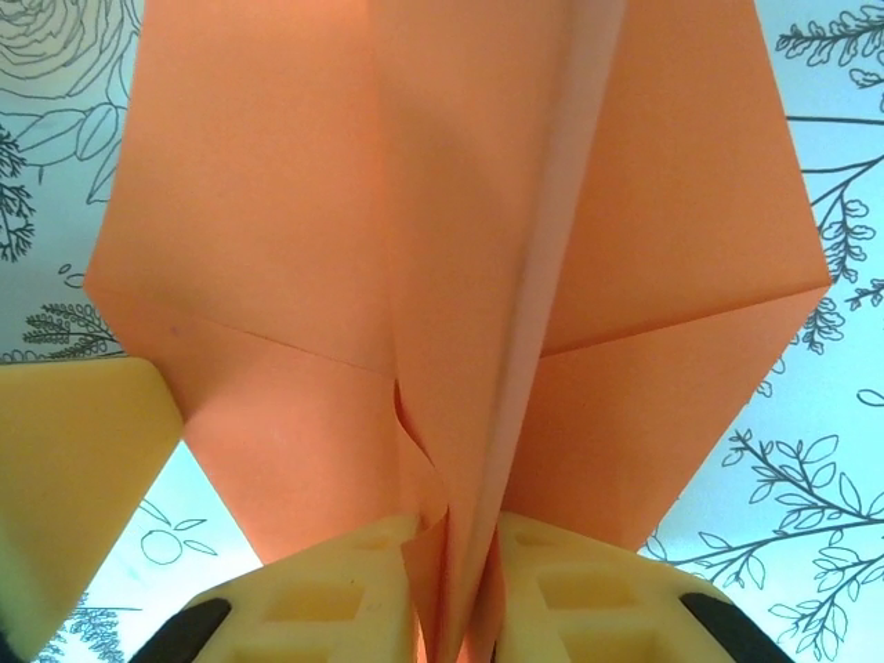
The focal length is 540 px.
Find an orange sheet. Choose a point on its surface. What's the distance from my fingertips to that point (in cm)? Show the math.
Where the fingertips would meet: at (452, 536), depth ~ 9.3 cm
Orange sheet: at (381, 203), depth ~ 8.4 cm
Forward = object depth - fingertip depth = 8.4 - 9.3 = -0.9 cm
Right of the fingertips ~ -1.1 cm
Down from the fingertips ~ -5.5 cm
Total distance = sqrt(forward**2 + right**2 + down**2) = sqrt((-0.9)**2 + (-1.1)**2 + (-5.5)**2) = 5.7 cm
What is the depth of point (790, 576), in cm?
9.6
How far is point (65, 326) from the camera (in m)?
0.10
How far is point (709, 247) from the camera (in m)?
0.08
